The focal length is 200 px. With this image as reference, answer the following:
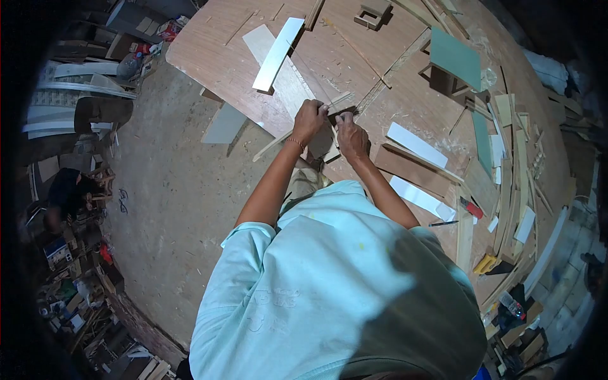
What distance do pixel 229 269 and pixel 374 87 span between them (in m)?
0.53

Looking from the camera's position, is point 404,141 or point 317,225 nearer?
point 317,225

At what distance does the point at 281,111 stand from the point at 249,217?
1.020 feet

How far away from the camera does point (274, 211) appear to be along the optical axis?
35.7 cm

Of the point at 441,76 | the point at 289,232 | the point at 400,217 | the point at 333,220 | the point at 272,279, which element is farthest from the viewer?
the point at 441,76

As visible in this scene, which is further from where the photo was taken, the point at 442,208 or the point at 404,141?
the point at 442,208

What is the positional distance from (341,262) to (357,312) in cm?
6.9

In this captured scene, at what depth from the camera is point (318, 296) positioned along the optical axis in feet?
0.65

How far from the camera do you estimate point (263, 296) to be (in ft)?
0.61

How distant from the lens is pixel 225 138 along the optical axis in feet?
4.27

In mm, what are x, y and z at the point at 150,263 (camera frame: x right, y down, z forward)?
(-2007, 814, 1641)

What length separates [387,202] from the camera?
0.39 m

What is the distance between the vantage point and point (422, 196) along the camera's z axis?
0.50 m

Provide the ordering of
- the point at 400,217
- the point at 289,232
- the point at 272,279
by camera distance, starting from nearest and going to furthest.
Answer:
the point at 272,279 < the point at 289,232 < the point at 400,217

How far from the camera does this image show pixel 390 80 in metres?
0.45

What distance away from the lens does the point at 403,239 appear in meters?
0.26

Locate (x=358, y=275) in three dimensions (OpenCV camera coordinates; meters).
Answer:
(0.052, 0.094, 0.214)

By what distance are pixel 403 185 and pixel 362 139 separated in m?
0.18

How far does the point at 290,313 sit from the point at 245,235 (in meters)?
0.14

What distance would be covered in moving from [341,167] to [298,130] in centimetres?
17.2

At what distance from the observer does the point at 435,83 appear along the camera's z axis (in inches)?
16.96

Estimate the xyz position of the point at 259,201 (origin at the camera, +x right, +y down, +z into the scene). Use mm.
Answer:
(-98, 8, 341)

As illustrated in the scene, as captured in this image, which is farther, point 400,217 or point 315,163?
point 315,163
